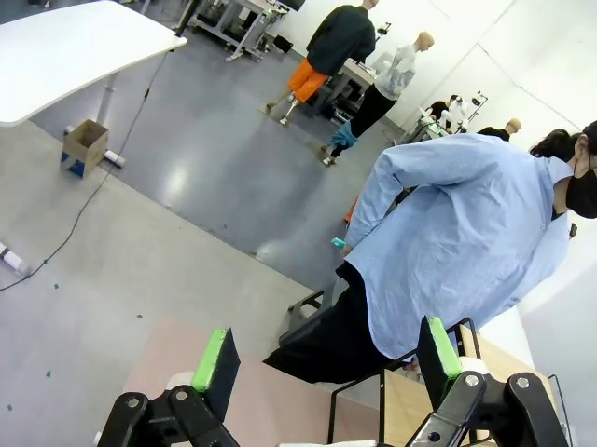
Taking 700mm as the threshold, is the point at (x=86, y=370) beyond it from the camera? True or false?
true
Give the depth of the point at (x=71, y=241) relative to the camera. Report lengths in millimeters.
1424mm, roughly.
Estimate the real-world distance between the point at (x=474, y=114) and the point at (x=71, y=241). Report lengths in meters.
~5.386m
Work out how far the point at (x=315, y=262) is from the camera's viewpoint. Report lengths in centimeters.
Close to 237.9cm.
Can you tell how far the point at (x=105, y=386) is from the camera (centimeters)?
Estimated at 113.1cm.
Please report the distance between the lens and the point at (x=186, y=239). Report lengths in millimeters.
Its depth is about 1871mm.
